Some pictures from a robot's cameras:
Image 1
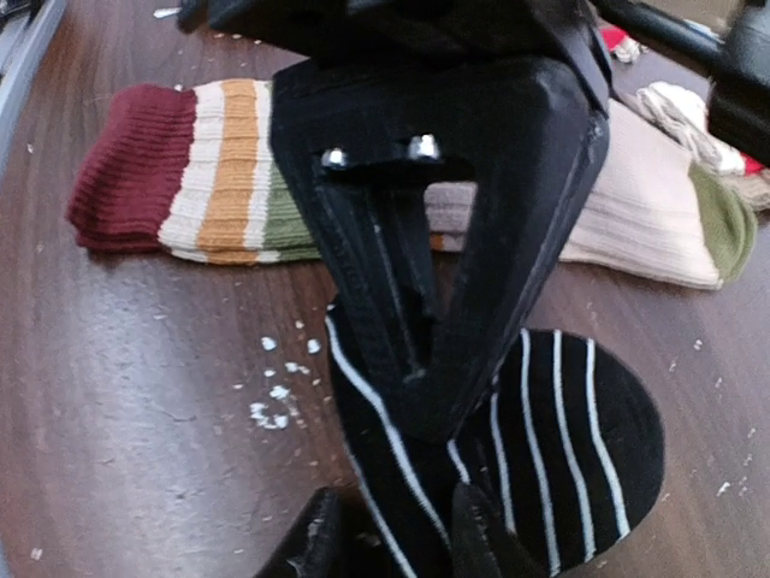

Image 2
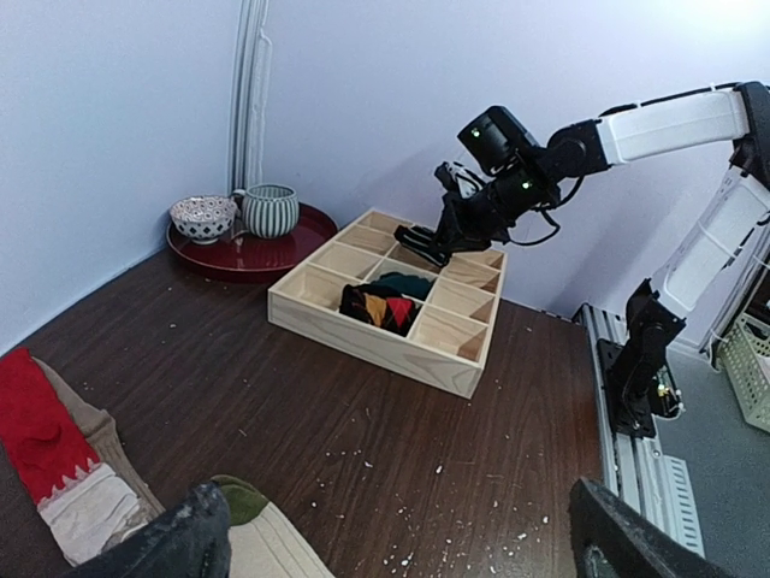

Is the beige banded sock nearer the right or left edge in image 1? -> Left
